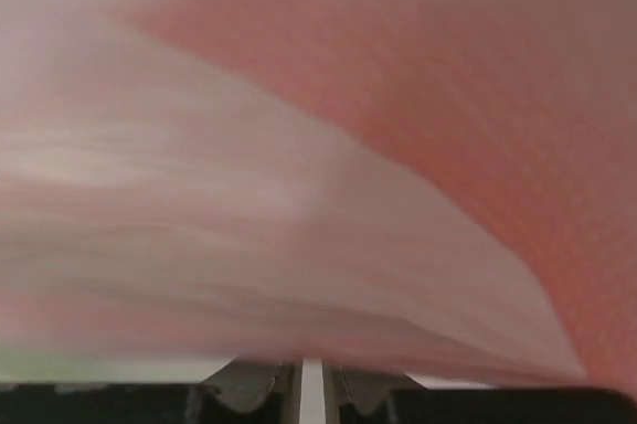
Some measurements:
quick check: the plastic bag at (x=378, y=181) left or right of the tool tip
right

From the tips of the fingers, how far forward along the approach axis is the plastic bag, in centimetres? Just the number.
6.0

